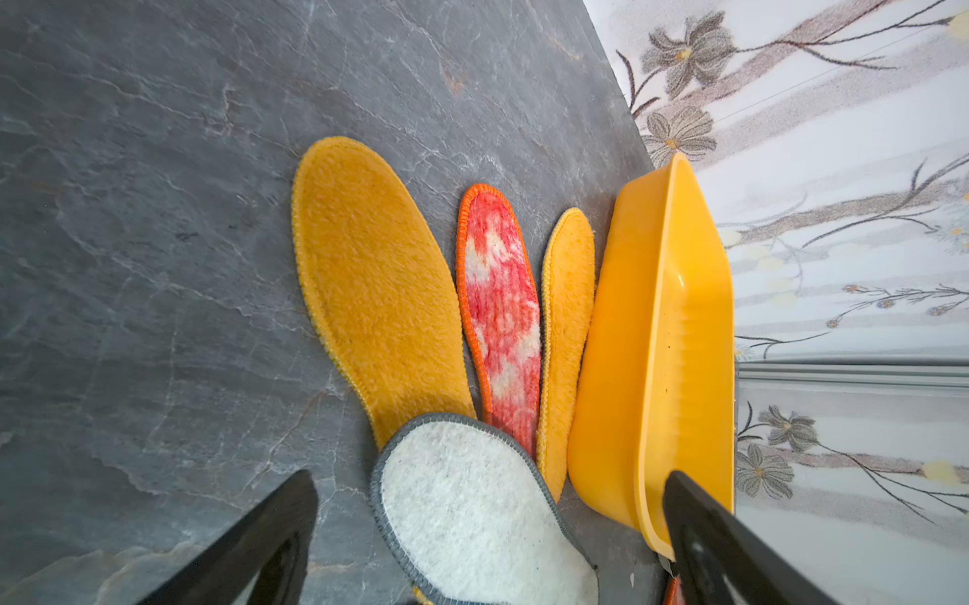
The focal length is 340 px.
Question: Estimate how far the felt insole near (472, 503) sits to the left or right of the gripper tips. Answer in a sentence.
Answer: Taken left-right from the claw, the felt insole near (472, 503) is located 0.4 inches to the left.

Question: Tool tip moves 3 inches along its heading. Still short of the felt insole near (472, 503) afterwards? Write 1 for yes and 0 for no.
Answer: 0

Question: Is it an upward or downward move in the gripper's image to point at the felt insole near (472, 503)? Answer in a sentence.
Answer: As shown by the wrist cam, the gripper reaches the felt insole near (472, 503) in aim by moving down.

